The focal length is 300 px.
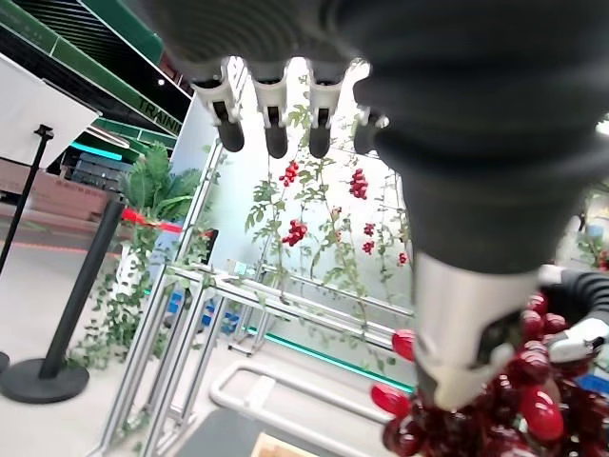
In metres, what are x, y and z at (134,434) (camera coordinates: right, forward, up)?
(-0.609, 1.029, -0.658)

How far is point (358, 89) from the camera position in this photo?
0.074 meters

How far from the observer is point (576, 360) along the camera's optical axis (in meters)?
0.208

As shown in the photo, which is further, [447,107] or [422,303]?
[422,303]

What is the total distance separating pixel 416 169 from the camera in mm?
68

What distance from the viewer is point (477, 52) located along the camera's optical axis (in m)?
0.053

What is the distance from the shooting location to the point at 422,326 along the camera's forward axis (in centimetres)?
9.5

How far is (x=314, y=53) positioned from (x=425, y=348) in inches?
3.78

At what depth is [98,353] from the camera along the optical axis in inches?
55.38

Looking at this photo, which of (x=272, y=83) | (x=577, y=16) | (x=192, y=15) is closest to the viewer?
(x=577, y=16)

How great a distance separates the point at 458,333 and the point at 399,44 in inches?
2.95

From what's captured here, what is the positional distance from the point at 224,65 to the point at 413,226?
8.7 centimetres

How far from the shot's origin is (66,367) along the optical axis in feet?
4.750

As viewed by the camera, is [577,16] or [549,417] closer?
[577,16]

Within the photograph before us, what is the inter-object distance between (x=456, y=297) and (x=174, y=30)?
0.336 ft

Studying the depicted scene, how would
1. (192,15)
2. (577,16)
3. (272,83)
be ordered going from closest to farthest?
(577,16)
(192,15)
(272,83)

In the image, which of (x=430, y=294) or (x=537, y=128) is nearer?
(x=537, y=128)

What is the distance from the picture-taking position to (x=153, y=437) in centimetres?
88.9

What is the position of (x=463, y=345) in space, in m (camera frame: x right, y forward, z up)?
(0.045, 0.088, -0.030)

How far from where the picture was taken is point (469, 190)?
63 mm

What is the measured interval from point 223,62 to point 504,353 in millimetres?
130

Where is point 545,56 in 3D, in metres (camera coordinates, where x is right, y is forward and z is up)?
(0.039, 0.050, 0.031)

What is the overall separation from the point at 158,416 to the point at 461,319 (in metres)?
1.071
